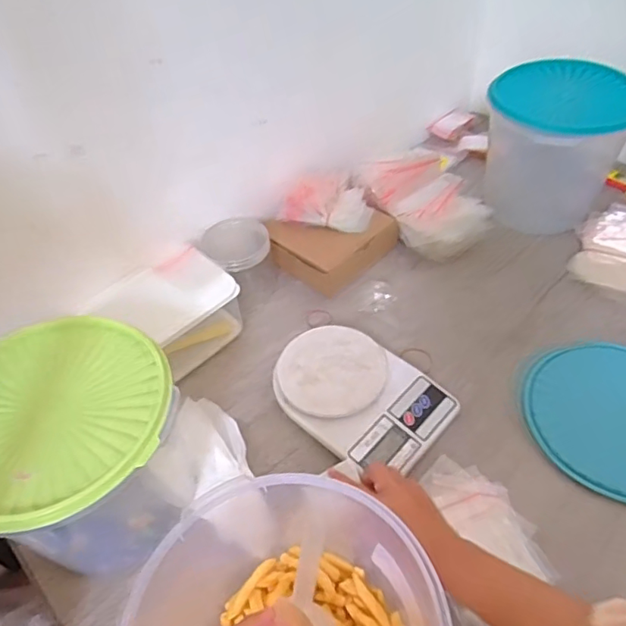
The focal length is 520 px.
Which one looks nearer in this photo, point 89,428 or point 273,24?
point 89,428

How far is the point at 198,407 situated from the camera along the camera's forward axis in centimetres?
65.1

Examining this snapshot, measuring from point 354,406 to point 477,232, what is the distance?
35.7cm

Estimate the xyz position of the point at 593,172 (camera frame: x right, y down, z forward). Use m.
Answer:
(0.443, -0.223, 0.831)

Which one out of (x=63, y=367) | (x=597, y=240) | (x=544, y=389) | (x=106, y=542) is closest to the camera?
(x=63, y=367)

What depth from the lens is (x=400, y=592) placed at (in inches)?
17.09

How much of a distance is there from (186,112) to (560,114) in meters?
0.531

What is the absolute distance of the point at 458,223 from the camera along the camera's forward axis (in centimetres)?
80.0

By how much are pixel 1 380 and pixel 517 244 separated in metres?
0.695

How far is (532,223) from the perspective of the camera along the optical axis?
92.6 centimetres

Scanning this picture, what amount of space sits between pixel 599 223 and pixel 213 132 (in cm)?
61.5

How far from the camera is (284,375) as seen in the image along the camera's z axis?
2.168 feet

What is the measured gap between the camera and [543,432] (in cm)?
60.8

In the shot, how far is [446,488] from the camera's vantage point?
1.839 feet

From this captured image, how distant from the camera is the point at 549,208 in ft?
2.943

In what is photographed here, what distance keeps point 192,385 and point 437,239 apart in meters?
0.420

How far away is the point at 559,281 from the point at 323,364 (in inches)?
14.80

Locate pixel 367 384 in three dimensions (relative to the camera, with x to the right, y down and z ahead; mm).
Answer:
(67, 88, 643)

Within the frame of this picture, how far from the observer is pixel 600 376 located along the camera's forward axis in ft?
2.112

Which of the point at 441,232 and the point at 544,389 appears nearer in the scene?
the point at 544,389

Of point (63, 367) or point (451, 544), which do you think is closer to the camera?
point (451, 544)

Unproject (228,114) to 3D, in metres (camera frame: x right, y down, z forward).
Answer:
(-0.131, -0.307, 0.813)

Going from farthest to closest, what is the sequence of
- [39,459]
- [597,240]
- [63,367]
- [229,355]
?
1. [597,240]
2. [229,355]
3. [63,367]
4. [39,459]
